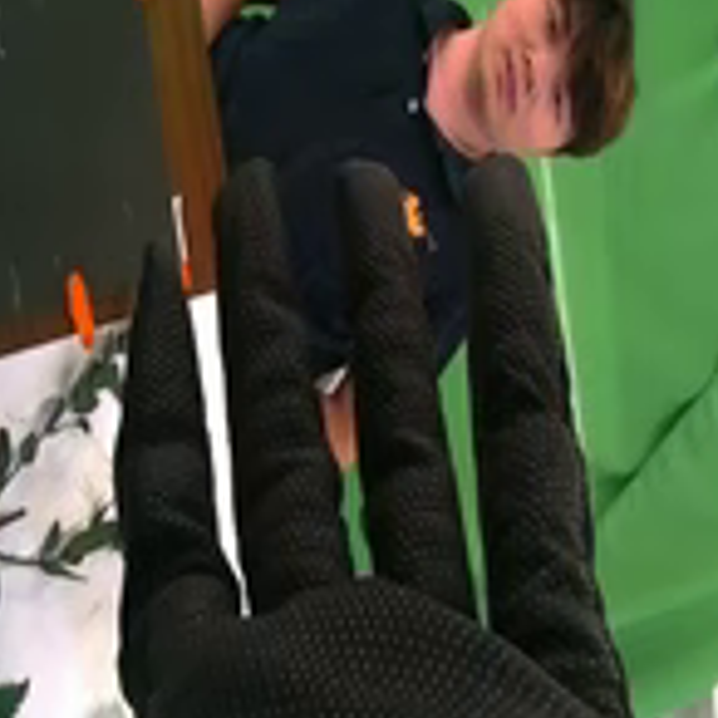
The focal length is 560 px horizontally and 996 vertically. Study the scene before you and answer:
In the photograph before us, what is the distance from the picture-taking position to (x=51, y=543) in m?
0.21

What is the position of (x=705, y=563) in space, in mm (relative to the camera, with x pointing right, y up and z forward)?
(976, -323, 1552)

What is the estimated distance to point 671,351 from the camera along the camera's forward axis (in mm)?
1503

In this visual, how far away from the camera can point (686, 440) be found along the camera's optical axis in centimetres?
150.3

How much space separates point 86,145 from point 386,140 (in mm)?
566

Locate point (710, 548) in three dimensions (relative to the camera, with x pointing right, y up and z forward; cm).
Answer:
(98.5, -29.8, 154.5)

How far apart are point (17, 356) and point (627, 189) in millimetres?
1492

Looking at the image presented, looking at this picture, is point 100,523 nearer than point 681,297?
Yes

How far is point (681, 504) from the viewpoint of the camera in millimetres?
1523

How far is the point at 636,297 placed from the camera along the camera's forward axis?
1.48m

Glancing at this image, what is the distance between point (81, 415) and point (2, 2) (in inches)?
3.93

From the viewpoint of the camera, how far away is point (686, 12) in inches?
52.73

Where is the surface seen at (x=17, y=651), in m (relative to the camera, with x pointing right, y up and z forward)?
(-0.115, -0.056, 0.189)

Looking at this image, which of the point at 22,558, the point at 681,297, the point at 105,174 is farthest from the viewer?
the point at 681,297

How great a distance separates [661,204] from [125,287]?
1.48 metres

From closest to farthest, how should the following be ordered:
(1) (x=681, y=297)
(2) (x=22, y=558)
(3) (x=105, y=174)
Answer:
(2) (x=22, y=558) → (3) (x=105, y=174) → (1) (x=681, y=297)

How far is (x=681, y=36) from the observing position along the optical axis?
1.35 metres

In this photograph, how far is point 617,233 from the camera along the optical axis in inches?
57.02

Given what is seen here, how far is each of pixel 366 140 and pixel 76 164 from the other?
568mm

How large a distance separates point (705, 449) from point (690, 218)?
0.36m

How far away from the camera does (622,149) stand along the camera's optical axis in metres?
1.41

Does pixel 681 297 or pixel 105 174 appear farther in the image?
pixel 681 297
